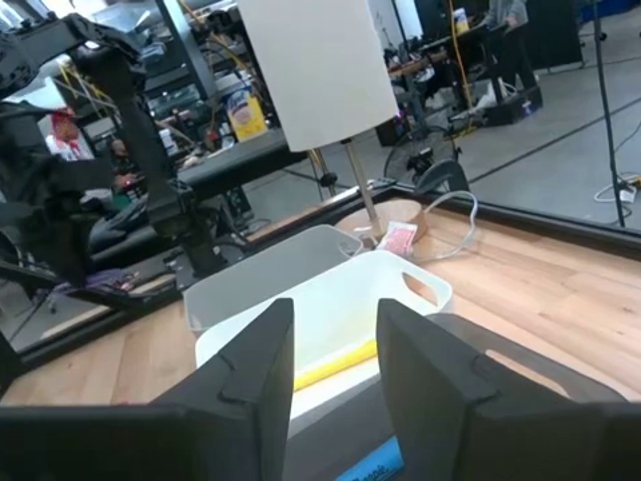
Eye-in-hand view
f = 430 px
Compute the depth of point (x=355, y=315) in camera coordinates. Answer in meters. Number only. 0.390
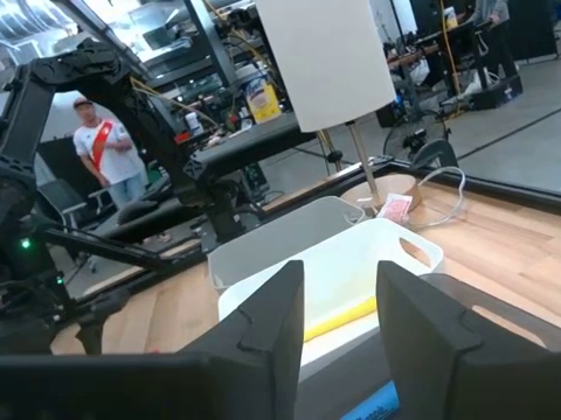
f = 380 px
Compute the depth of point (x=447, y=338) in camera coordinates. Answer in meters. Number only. 0.062
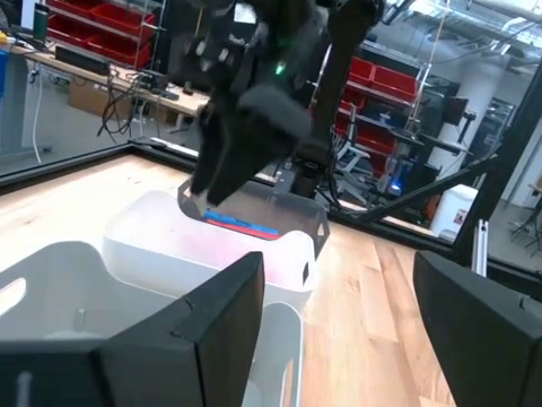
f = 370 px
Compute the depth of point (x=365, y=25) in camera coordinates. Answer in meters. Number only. 0.574
